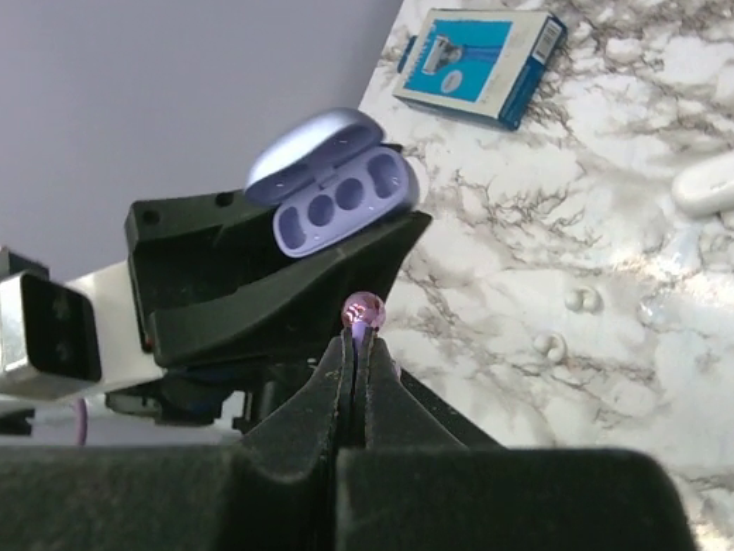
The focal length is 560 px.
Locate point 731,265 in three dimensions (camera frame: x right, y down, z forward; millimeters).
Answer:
(257, -7, 378)

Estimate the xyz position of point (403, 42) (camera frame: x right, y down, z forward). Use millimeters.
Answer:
(50, -317, 755)

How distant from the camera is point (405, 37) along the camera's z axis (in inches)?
29.70

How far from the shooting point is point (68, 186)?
26.22 inches

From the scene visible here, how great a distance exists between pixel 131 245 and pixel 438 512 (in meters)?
0.238

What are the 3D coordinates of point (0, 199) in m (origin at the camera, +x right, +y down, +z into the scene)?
(-0.414, -0.086, 0.633)

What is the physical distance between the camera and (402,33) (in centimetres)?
76.1

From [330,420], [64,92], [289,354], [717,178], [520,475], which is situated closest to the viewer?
[520,475]

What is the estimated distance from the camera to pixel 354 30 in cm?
78.6

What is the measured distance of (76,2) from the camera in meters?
0.613

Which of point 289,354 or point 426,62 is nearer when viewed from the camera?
point 289,354

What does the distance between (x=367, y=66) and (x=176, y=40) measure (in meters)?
0.270

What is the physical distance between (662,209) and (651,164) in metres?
0.042

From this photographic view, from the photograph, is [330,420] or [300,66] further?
[300,66]

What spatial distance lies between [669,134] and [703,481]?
26.4 centimetres

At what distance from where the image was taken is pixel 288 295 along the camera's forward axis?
8.91 inches

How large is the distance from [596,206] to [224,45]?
503 millimetres

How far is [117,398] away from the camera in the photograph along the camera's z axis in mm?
361

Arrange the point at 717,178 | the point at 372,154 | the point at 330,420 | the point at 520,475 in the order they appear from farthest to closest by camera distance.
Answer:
the point at 717,178
the point at 372,154
the point at 330,420
the point at 520,475

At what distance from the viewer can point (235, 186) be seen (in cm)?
77.0

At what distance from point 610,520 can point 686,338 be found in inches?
16.52

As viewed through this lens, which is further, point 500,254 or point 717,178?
point 500,254

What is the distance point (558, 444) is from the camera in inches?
17.43
